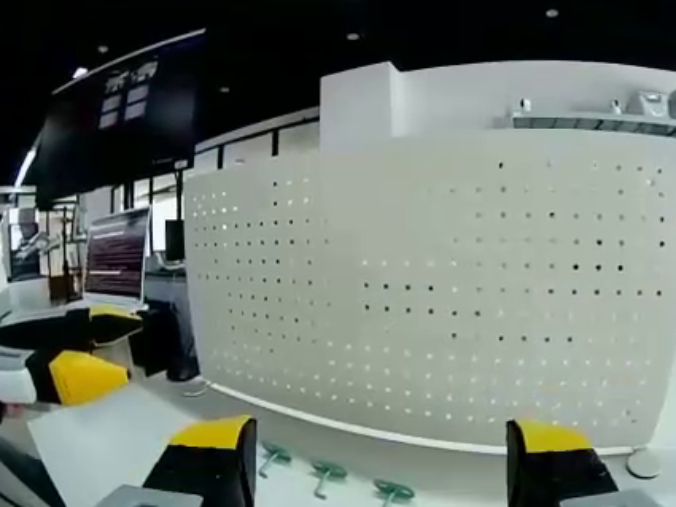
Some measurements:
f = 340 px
(1) I need to know which is nearer the camera, pixel <476, 398> or pixel <250, 383>.
Solution: pixel <476, 398>
(2) How far apart are pixel <250, 383> and pixel <196, 296> in real space, point to point? Answer in cm.
Solution: 17.5 cm
(3) Which of these two is further from the camera: pixel <320, 277>, pixel <196, 296>?
Solution: pixel <196, 296>
(4) How far away does pixel <579, 100> sit from the point where this was shot? Answer in cm.
Solution: 202.2 cm
(5) Tell me the distance from the camera to pixel <360, 436>. Answer in cm.
Solution: 39.7 cm
(6) Estimate how far from the lens pixel <462, 75> is. Answer in cm.
Solution: 252.7 cm
(7) Not the pixel distance, the real one: how far is pixel <462, 75> from pixel <579, 100>? Answer in cm.
Solution: 105.6 cm
